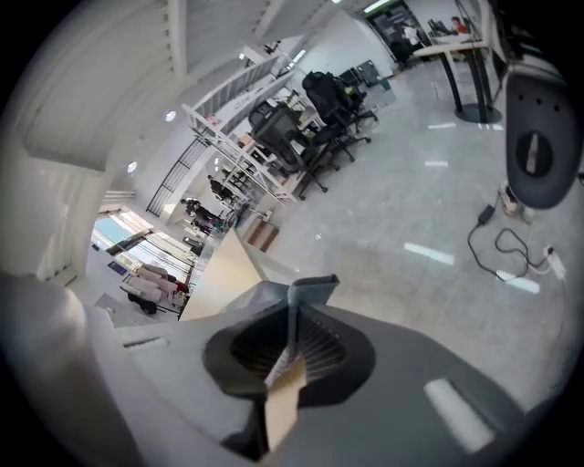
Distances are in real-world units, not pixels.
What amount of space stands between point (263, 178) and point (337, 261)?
5.419ft

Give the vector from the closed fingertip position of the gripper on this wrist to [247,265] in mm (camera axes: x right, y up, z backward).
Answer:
(-90, -16, -175)

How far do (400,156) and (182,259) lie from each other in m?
6.855

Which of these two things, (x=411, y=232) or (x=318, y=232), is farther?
(x=318, y=232)

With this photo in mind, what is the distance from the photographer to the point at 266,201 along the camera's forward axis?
2.479 metres

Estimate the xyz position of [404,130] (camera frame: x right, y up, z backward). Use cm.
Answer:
(135.3, 125.2, -115.5)

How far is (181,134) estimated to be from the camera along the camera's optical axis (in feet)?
16.250

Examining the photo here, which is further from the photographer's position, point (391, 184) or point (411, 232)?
point (391, 184)

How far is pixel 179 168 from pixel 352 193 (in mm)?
8211

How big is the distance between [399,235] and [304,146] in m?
1.289

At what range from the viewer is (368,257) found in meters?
0.867

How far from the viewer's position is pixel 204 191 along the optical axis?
6.669 m

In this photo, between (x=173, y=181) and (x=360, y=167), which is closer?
(x=360, y=167)

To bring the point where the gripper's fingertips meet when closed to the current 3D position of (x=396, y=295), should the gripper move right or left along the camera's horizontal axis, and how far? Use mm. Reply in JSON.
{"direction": "right", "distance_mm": 581}

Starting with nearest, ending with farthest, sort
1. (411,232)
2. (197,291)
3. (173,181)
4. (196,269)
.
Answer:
(197,291) < (411,232) < (196,269) < (173,181)

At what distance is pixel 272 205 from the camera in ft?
8.373

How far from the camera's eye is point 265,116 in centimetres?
107.2

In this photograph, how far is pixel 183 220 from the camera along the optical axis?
6.154 metres

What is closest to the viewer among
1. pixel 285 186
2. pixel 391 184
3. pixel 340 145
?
pixel 391 184

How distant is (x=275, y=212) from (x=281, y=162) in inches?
40.33

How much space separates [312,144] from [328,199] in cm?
67.6

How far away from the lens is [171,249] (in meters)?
4.638

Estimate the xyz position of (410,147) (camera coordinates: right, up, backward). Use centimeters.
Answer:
(119.6, 88.6, -101.1)

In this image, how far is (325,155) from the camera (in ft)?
6.913

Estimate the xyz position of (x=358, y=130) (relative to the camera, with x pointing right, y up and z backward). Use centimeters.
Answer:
(110.3, 175.3, -188.9)

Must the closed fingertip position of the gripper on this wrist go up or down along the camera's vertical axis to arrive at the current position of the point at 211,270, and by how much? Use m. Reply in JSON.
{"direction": "down", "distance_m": 0.097}

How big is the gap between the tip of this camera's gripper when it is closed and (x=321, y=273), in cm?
103.3
